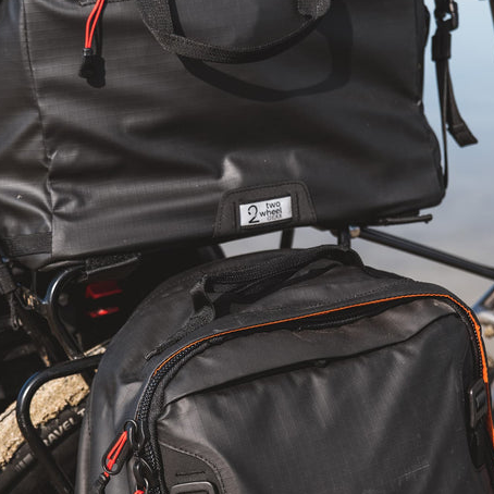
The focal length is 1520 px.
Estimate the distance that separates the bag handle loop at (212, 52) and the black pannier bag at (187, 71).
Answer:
3.3 cm
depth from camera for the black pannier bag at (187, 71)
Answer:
114.1 cm
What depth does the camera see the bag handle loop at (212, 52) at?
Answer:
111.7 cm
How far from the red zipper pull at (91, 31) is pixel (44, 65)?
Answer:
4.4 cm
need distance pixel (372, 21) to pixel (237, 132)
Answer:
15.0 cm
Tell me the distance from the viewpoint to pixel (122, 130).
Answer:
113.3 cm
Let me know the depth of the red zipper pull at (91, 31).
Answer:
110.2 cm
